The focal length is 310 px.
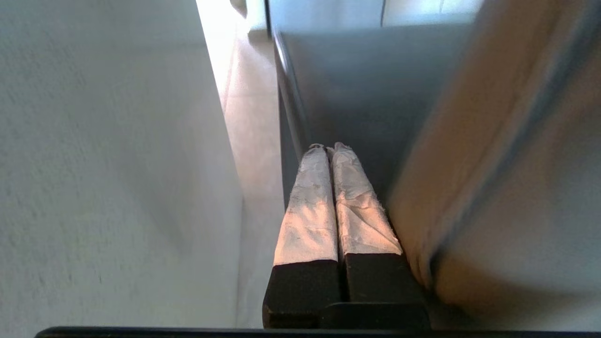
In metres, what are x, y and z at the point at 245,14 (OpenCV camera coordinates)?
(-0.329, -0.927, 1.771)

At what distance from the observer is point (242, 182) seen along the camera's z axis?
3.283 feet

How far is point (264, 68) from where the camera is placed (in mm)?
1467

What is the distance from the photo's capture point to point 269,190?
972 mm

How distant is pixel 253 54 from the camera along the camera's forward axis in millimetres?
1569

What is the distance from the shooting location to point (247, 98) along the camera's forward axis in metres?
1.310

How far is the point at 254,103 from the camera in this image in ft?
4.225

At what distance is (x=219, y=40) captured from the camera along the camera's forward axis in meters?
1.685

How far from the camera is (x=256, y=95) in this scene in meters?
1.329

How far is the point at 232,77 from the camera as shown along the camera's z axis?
1.427 meters
